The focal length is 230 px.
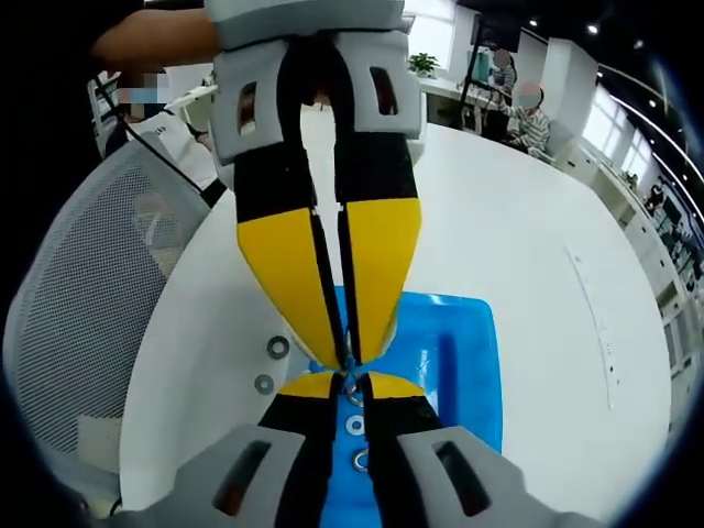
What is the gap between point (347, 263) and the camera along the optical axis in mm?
63

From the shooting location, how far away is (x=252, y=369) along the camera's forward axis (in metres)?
0.16

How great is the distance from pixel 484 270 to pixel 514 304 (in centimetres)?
5.4

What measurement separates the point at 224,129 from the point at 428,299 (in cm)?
15.0

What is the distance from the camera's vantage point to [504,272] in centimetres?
23.8

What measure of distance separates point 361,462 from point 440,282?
7.13 inches

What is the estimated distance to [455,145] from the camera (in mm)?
466

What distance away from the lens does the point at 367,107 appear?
2.41 inches

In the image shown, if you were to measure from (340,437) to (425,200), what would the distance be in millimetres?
299

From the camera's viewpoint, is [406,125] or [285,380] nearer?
[406,125]

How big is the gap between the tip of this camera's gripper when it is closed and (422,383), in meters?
0.07

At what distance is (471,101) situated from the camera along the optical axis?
1.37 meters

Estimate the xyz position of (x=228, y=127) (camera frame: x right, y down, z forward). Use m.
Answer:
(-0.041, -0.046, 0.058)

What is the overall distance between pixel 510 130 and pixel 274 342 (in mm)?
2320

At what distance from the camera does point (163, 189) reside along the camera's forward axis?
210mm

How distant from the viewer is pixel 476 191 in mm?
341

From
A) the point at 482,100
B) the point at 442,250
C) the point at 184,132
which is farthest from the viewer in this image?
the point at 482,100

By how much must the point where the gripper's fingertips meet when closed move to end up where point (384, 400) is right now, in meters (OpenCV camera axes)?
(0.008, -0.012, -0.048)

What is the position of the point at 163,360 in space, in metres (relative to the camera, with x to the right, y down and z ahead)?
(-0.181, 0.087, 0.153)

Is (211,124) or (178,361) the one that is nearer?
(211,124)

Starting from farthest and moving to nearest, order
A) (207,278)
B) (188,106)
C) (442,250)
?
(188,106)
(442,250)
(207,278)

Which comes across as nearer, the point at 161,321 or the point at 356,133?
the point at 356,133

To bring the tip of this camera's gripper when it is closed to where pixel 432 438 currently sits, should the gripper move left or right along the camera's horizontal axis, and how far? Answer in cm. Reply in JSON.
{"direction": "right", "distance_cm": 1.9}

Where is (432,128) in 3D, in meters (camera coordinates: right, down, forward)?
(0.218, -0.388, 0.531)

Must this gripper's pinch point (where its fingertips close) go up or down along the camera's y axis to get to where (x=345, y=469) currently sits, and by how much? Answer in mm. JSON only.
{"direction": "down", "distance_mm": 81}

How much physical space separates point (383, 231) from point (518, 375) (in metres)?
0.21

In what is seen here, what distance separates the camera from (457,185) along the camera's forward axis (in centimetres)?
34.6
